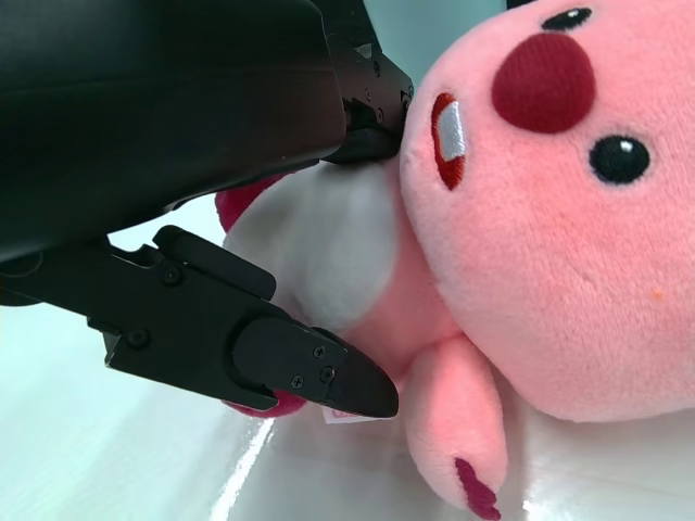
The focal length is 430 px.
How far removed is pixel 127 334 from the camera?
0.078 m

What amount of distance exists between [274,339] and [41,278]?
45mm

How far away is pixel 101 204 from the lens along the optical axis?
60 millimetres

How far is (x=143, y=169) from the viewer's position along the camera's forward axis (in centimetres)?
6.2

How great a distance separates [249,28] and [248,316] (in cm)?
5.7

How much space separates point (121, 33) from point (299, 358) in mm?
72

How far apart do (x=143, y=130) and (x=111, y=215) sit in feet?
0.043

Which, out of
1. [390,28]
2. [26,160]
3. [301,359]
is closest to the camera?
[26,160]

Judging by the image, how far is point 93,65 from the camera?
0.056 meters

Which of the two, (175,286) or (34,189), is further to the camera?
(175,286)

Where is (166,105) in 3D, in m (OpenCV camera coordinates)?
(-0.027, -0.023, 0.063)

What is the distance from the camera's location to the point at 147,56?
0.060 metres

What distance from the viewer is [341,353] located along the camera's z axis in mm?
109

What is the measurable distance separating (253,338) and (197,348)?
12 millimetres

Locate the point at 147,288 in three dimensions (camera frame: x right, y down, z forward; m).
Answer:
(-0.038, 0.005, 0.079)

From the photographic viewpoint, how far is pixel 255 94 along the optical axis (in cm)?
7.2

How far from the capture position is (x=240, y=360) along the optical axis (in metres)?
0.091

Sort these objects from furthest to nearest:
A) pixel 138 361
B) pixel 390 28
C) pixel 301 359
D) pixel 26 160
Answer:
pixel 390 28 → pixel 301 359 → pixel 138 361 → pixel 26 160

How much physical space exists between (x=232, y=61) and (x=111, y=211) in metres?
0.030

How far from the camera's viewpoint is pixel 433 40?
23.7 cm

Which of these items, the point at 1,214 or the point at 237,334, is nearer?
the point at 1,214

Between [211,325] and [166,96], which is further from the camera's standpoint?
[211,325]

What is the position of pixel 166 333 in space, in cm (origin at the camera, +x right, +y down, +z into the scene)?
(-3.6, 1.4, 8.2)
